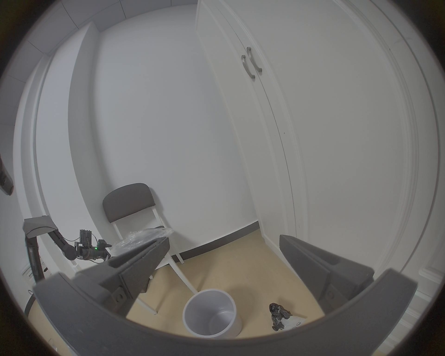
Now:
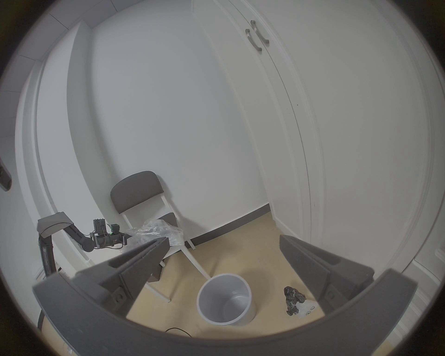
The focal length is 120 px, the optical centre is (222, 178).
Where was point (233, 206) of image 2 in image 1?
[223, 222]
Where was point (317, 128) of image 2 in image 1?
[301, 156]
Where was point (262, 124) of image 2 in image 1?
[252, 147]
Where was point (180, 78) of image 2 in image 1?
[179, 95]
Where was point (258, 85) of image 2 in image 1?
[250, 111]
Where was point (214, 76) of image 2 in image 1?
[211, 95]
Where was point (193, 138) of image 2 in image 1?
[187, 154]
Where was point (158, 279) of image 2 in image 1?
[145, 291]
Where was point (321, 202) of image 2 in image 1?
[304, 223]
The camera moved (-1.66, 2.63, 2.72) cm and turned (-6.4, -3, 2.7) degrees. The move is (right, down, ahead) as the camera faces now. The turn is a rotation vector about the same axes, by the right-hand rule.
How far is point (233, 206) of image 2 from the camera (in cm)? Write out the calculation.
Match in image 1: (223, 222)
Lens distortion: small
Corrected for the turn = (223, 222) rotated by (6.4, 3, -2.7) degrees = (231, 207)
Parallax in x = 231 - 233 = -2 px, too small to triangulate
Depth by eye ≈ 100.5 cm
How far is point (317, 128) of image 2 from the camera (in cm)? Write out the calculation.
Match in image 1: (301, 156)
Lens distortion: too large to triangulate
Depth by eye ≈ 25.2 cm
